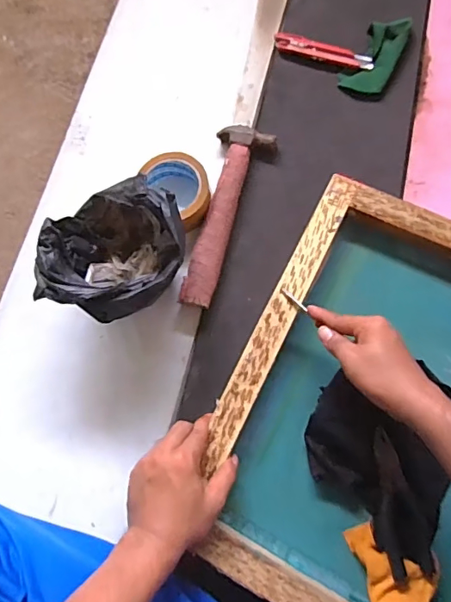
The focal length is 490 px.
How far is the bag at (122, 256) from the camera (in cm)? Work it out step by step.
Edges: (36, 249), (185, 249)
Physical size: about 17.6 cm
Size in the image = 185 - 36 = 149 px
Depth = focal length * physical size / size in the image = 490 * 17.6 / 149 = 57.9 cm
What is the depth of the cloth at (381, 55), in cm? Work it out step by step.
Edges: (402, 19), (355, 95)
Physical size: about 13.2 cm
Size in the image = sqrt((402 - 355)^2 + (95 - 19)^2) = 89 px
Depth = focal length * physical size / size in the image = 490 * 13.2 / 89 = 72.7 cm
